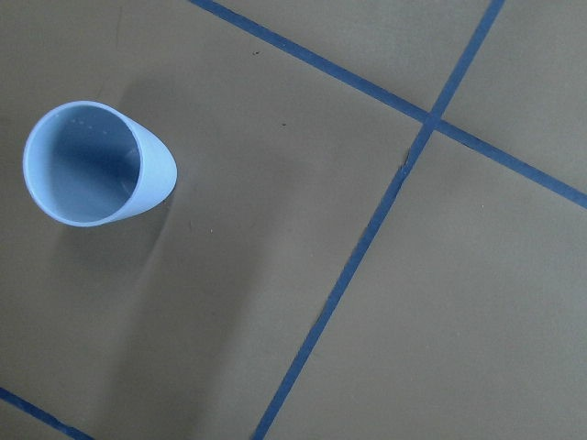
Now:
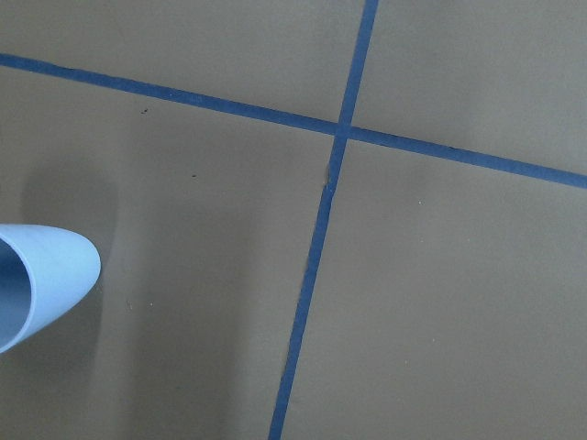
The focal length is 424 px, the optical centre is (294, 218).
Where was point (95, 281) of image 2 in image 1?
[167, 195]
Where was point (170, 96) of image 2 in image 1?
[283, 46]
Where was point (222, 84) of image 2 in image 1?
[334, 48]
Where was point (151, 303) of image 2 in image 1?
[211, 230]
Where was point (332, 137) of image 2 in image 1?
[420, 124]
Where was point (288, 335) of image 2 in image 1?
[327, 292]
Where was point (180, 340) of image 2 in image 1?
[228, 270]
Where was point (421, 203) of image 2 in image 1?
[483, 206]
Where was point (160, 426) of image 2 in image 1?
[187, 343]
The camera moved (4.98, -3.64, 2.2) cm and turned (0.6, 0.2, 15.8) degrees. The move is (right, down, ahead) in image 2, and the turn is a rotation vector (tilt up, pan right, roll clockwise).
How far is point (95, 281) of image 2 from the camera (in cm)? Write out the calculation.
Same point in image 1: (167, 195)
Lens distortion: small
Corrected for the turn = (167, 195) rotated by (-0.6, -0.2, -15.8) degrees = (165, 235)
Shift in x = 165 - 95 = 70 px
Pixels from centre = 165 - 294 = -129 px
Depth = (focal length * move right - pixels from centre * move ahead) / shift = (424 * 4.98 - (-129) * 2.2) / 70 = (2111.52 - (-283.8)) / 70 = 2395.32 / 70 = 34.2 cm
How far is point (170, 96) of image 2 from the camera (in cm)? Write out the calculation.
Same point in image 1: (283, 46)
Lens distortion: small
Corrected for the turn = (283, 46) rotated by (-0.6, -0.2, -15.8) degrees = (236, 61)
Shift in x = 236 - 170 = 66 px
Pixels from centre = 236 - 294 = -58 px
Depth = (focal length * move right - pixels from centre * move ahead) / shift = (424 * 4.98 - (-58) * 2.2) / 66 = (2111.52 - (-127.6)) / 66 = 2239.12 / 66 = 33.9 cm
